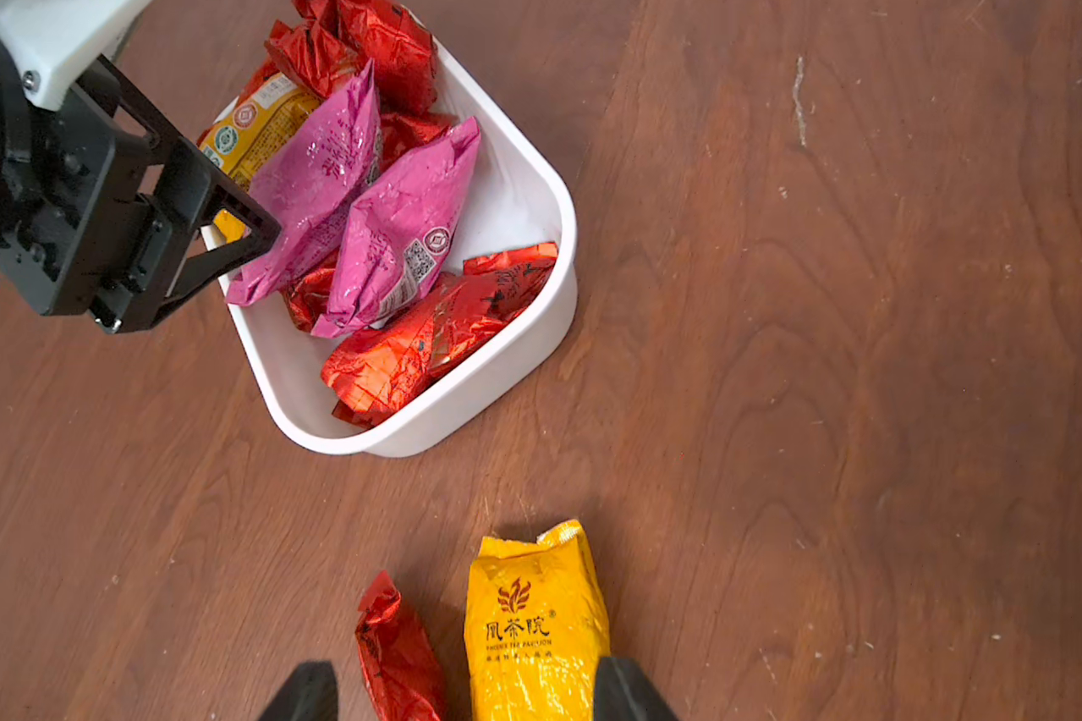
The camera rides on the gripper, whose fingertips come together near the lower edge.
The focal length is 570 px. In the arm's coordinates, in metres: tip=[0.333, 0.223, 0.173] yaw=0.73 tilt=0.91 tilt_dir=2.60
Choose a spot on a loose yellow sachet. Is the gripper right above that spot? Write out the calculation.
Loose yellow sachet: at (532, 688)
Spot straight below the gripper: (613, 656)
Gap right in the picture ≈ -0.026 m
Gap up in the picture ≈ -0.009 m
Picture right, in the arm's axes = (cos(yaw), sin(yaw)) = (cos(0.73), sin(0.73)) = (0.745, 0.667)
Picture up, in the arm's axes = (-sin(yaw), cos(yaw)) = (-0.667, 0.745)
Move = gap right · picture right + gap up · picture up = -0.026 · (0.745, 0.667) + (-0.009) · (-0.667, 0.745) = (-0.013, -0.024) m
Target = tip + move = (0.333, 0.223) + (-0.013, -0.024) = (0.320, 0.199) m
Length of the move = √((-0.013)² + (-0.024)²) = 0.027 m
Lined up (within 0.02 m)? 0.027 ≥ 0.02, so no
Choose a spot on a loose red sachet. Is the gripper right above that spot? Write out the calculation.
Loose red sachet: at (408, 700)
Spot straight below the gripper: (613, 656)
Gap right in the picture ≈ -0.071 m
Gap up in the picture ≈ -0.014 m
Picture right, in the arm's axes = (cos(yaw), sin(yaw)) = (cos(0.73), sin(0.73)) = (0.745, 0.667)
Picture up, in the arm's axes = (-sin(yaw), cos(yaw)) = (-0.667, 0.745)
Move = gap right · picture right + gap up · picture up = -0.071 · (0.745, 0.667) + (-0.014) · (-0.667, 0.745) = (-0.044, -0.058) m
Target = tip + move = (0.333, 0.223) + (-0.044, -0.058) = (0.289, 0.165) m
Length of the move = √((-0.044)² + (-0.058)²) = 0.073 m
Lined up (within 0.02 m)? 0.073 ≥ 0.02, so no
